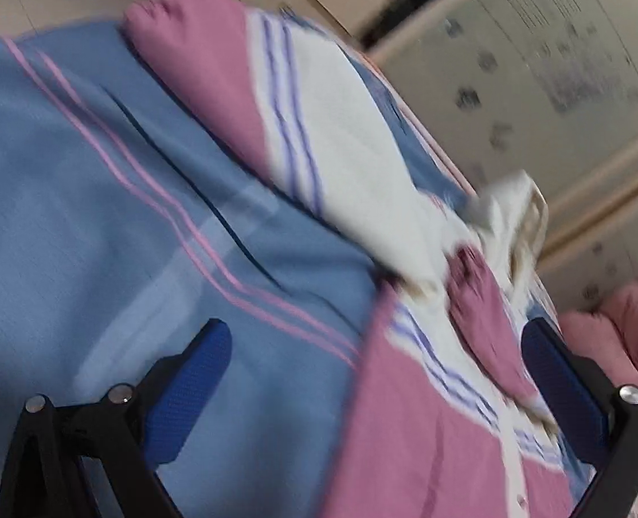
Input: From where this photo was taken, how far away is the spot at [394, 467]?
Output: 7.8 in
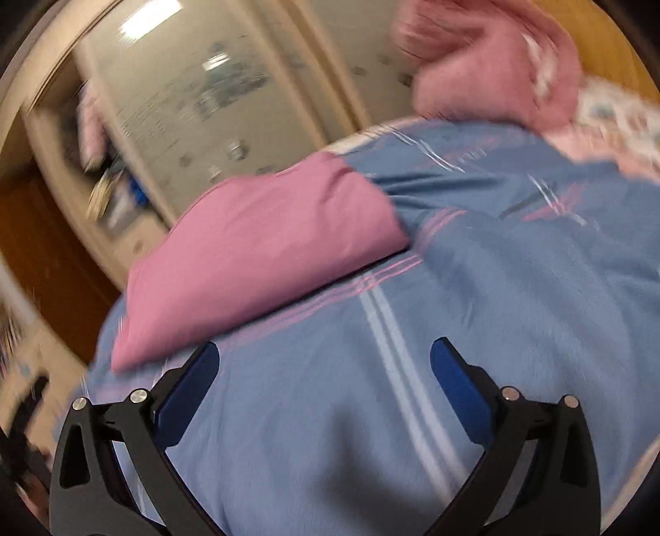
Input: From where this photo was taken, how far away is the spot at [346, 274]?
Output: 11.2 in
